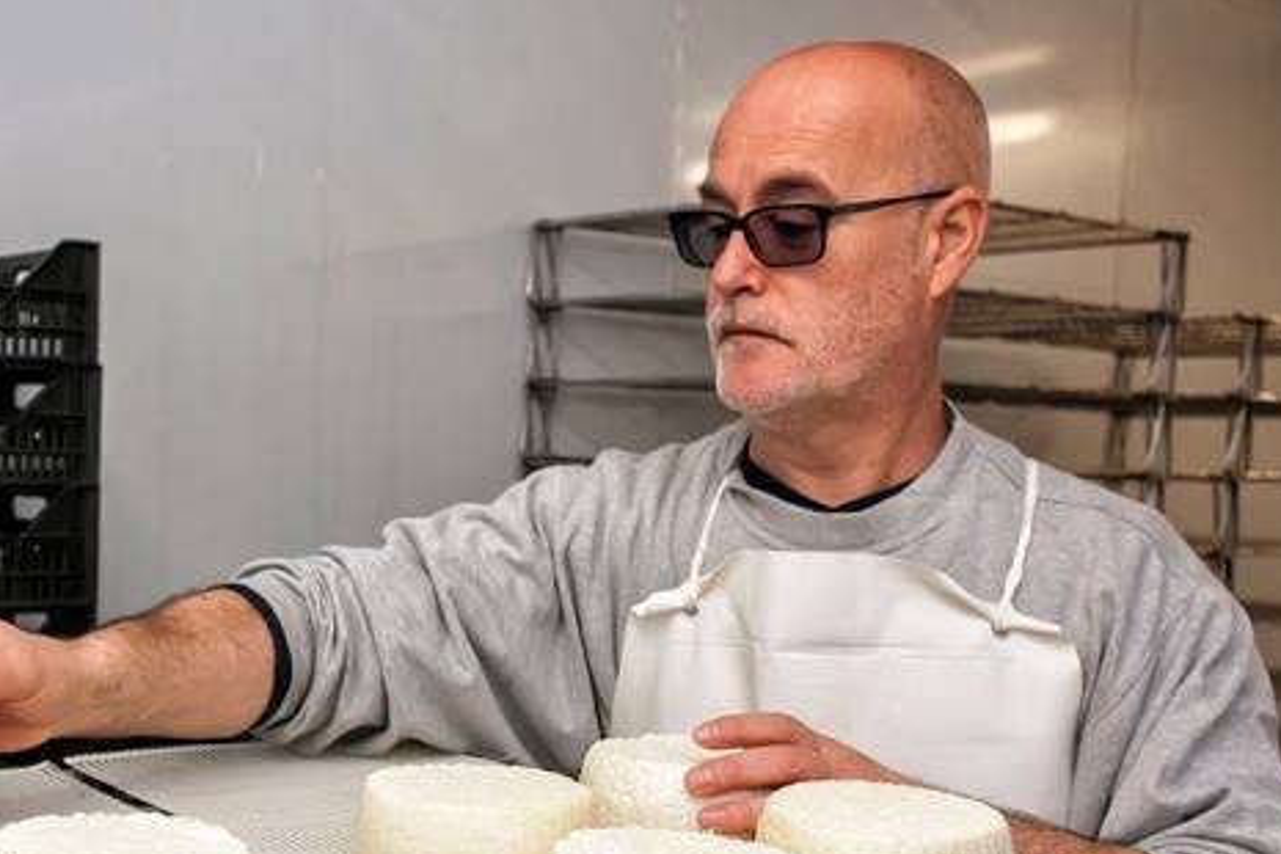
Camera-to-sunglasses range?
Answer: Approximately 1.94 m
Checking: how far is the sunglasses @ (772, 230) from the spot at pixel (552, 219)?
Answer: Approximately 1.10 m
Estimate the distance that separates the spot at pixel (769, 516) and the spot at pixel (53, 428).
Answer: Approximately 0.59 m
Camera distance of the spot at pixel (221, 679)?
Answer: Approximately 1.88 m
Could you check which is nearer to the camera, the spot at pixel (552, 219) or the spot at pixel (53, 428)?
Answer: The spot at pixel (53, 428)
